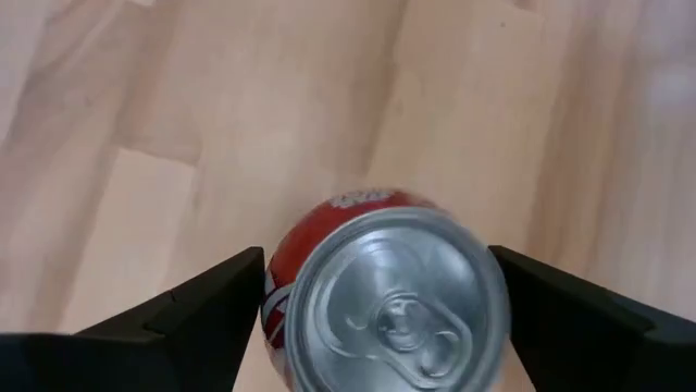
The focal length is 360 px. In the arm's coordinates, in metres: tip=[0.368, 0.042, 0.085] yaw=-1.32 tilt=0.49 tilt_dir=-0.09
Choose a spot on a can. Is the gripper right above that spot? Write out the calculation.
Can: pixel (385, 310)
Where the gripper would land: (380, 258)
Gap right in the picture: about -0.006 m
Gap up in the picture: about -0.011 m
Picture right, in the arm's axes = (cos(yaw), sin(yaw)) = (cos(-1.32), sin(-1.32)) = (0.248, -0.969)
Picture up, in the arm's axes = (-sin(yaw), cos(yaw)) = (0.969, 0.248)
Move = gap right * picture right + gap up * picture up = -0.006 * (0.248, -0.969) + (-0.011) * (0.969, 0.248) = (-0.012, 0.003) m
Goal = tip + move = (0.368, 0.042) + (-0.012, 0.003) = (0.356, 0.045) m
Length of the move = sqrt((-0.012)^2 + 0.003^2) = 0.012 m
Lined up (within 0.02 m)? 0.012 < 0.02, so yes
